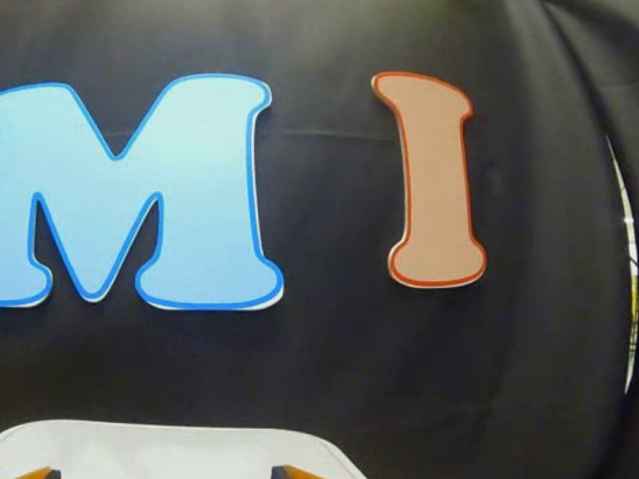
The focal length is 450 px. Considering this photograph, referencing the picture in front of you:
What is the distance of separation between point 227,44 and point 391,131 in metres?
0.231

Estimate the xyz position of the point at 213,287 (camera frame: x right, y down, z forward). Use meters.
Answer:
(-0.104, 0.054, 0.419)

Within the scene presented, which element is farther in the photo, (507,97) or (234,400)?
(507,97)

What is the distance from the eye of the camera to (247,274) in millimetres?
430

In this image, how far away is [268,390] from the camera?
1.441 ft

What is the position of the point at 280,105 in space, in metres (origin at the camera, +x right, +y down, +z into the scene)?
(-0.035, -0.175, 0.484)

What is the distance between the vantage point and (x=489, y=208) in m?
0.551

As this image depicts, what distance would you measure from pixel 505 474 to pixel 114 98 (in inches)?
30.47

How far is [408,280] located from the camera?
499mm

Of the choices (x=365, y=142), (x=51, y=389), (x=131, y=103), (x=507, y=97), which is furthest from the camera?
(x=507, y=97)

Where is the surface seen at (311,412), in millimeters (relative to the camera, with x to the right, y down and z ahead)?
(2, 217, 455)

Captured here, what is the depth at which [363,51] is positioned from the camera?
53.7cm

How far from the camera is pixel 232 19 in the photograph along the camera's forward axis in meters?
0.504

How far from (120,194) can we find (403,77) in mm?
395

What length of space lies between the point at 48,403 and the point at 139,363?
12.2cm

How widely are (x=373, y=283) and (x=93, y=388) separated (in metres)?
0.333

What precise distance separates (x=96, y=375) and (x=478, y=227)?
1.635 ft

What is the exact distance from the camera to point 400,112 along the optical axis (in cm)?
52.2

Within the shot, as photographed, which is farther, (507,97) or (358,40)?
(507,97)

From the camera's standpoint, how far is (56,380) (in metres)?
0.374

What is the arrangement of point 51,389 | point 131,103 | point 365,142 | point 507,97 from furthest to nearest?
point 507,97, point 365,142, point 131,103, point 51,389

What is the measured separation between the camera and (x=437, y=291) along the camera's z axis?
514 millimetres

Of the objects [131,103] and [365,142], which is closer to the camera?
[131,103]
